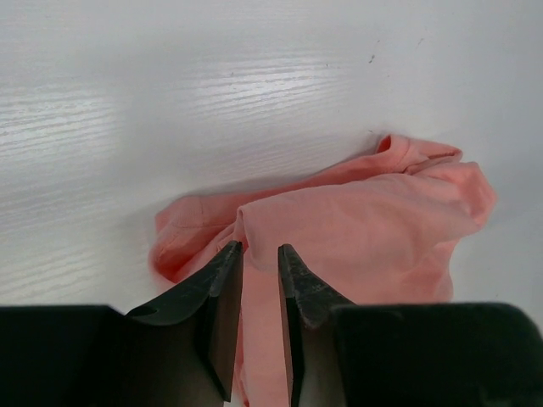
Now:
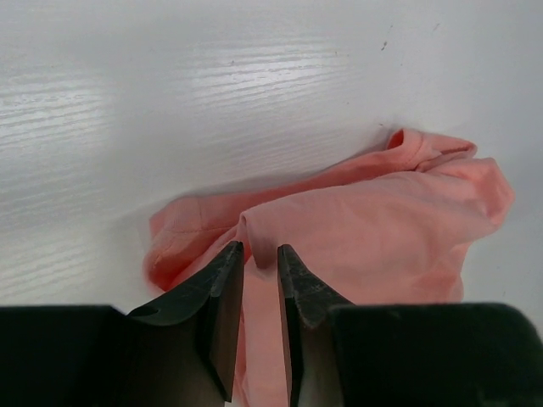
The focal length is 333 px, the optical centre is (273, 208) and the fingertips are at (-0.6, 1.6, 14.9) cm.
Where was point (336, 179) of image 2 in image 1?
[328, 181]
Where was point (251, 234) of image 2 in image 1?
[248, 228]
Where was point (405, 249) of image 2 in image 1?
[393, 245]
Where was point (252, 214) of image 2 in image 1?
[249, 209]
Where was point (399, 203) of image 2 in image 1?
[385, 201]
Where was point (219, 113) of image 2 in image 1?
[219, 119]
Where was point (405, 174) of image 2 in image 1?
[392, 175]
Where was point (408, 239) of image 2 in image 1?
[394, 235]
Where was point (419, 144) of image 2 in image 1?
[406, 149]
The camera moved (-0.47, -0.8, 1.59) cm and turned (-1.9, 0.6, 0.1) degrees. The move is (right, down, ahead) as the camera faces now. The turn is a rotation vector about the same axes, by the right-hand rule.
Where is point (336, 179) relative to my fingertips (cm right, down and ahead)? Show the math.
Same point in image 1: (328, 181)
Lens distortion: small
With the camera's turn undone = (328, 181) rotated by (1.9, -0.6, -0.1) degrees = (325, 170)
Disparity in x = 325 - 336 = -11 px
Pixels from centre = 325 - 273 = 52 px
Depth = (focal length * move right - pixels from centre * move ahead) / disparity = (333 * (-0.47) - 52 * 1.59) / (-11) = (-156.51 - 82.68) / (-11) = -239.19 / (-11) = 21.7 cm
Right of the camera = (x - centre x) * depth / focal length = (336 - 273) * 21.7 / 333 = 4.1 cm
Down from the camera = (y - centre y) * depth / focal length = (179 - 208) * 21.7 / 333 = -1.9 cm
Offset = (right, down, depth) - fingertips = (4.1, -1.9, 21.7) - (-0.6, 1.6, 14.9) = (4.7, -3.5, 6.8) cm
Is that point where the fingertips would close? no
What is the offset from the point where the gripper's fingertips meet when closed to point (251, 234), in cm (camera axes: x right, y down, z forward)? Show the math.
Same point in image 1: (248, 228)
Lens distortion: small
With the camera's turn undone = (248, 228) rotated by (1.9, -0.6, -0.1) degrees = (245, 217)
Disparity in y = 217 - 234 = -17 px
Pixels from centre = 217 - 208 = 9 px
Depth = (focal length * move down - pixels from centre * move ahead) / disparity = (333 * (-0.8) - 9 * 1.59) / (-17) = (-266.4 - 14.31) / (-17) = -280.71 / (-17) = 16.5 cm
Right of the camera = (x - centre x) * depth / focal length = (251 - 273) * 16.5 / 333 = -1.1 cm
Down from the camera = (y - centre y) * depth / focal length = (234 - 208) * 16.5 / 333 = 1.3 cm
Offset = (right, down, depth) - fingertips = (-1.1, 1.3, 16.5) - (-0.6, 1.6, 14.9) = (-0.5, -0.3, 1.6) cm
Is that point where the fingertips would close? maybe
